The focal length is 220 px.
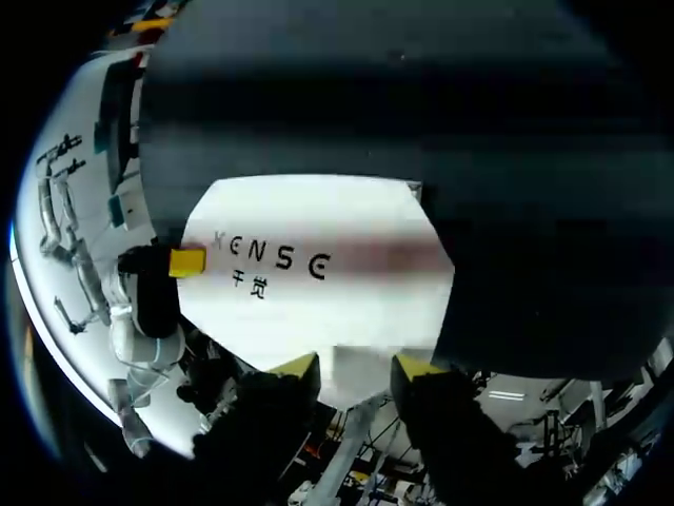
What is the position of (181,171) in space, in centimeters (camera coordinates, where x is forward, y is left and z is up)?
(26.6, 29.3, 17.0)

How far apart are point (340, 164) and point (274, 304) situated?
12.2 cm

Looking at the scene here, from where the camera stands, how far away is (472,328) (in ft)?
0.62

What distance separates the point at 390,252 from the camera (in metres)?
0.13

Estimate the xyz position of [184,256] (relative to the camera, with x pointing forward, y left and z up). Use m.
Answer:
(0.166, 0.160, 0.013)

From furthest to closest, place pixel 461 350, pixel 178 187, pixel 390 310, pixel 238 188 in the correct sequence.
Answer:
pixel 178 187
pixel 461 350
pixel 238 188
pixel 390 310

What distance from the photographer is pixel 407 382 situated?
0.273 ft

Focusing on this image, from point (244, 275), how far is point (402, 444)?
247.6 centimetres

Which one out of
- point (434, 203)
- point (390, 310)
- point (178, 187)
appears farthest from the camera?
point (178, 187)

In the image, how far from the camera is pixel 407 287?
0.418ft

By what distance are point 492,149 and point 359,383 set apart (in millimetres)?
185

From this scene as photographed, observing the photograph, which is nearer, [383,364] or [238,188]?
[383,364]

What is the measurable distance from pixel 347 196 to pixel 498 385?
1.71 metres

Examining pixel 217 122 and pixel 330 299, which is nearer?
pixel 330 299

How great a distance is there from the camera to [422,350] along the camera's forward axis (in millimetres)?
125

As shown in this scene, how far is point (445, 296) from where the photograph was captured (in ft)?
0.40

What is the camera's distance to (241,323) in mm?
158

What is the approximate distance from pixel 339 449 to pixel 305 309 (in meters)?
0.91

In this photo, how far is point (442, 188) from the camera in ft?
0.47

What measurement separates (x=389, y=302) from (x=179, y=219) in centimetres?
44.0

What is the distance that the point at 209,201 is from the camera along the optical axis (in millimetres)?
187

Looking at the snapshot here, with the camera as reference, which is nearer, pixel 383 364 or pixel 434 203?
pixel 383 364

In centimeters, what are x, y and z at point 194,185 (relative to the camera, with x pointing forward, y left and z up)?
(26.5, 25.1, 13.5)
